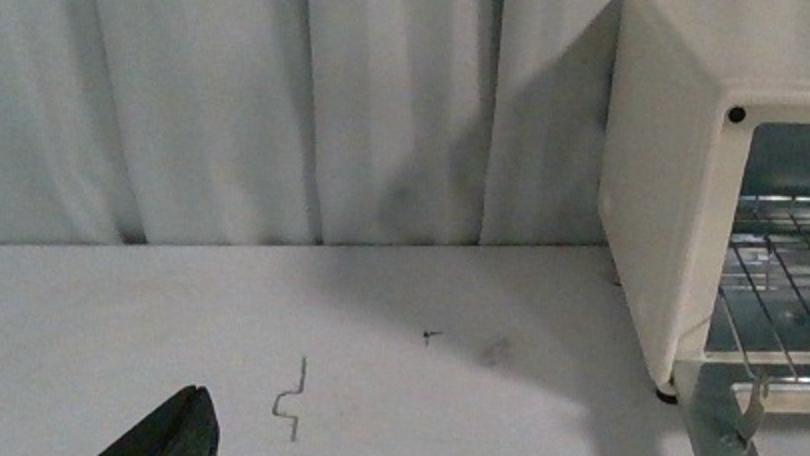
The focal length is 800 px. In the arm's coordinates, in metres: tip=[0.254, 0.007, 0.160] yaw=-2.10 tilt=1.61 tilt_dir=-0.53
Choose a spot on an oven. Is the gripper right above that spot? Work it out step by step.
Oven: pixel (673, 173)
Spot straight below the gripper: below the picture
Error right in the picture ≈ 0.110 m
Error up in the picture ≈ 0.297 m
Picture right, in the arm's axes = (cos(yaw), sin(yaw)) = (cos(-2.10), sin(-2.10)) = (-0.505, -0.863)
Picture up, in the arm's axes = (-sin(yaw), cos(yaw)) = (0.863, -0.505)
Move = error right × picture right + error up × picture up = 0.110 × (-0.505, -0.863) + 0.297 × (0.863, -0.505) = (0.201, -0.245) m
Goal = tip + move = (0.254, 0.007) + (0.201, -0.245) = (0.455, -0.238) m
Length of the move = √(0.201² + (-0.245)²) = 0.317 m
Lined up (within 0.02 m)? 0.317 ≥ 0.02, so no
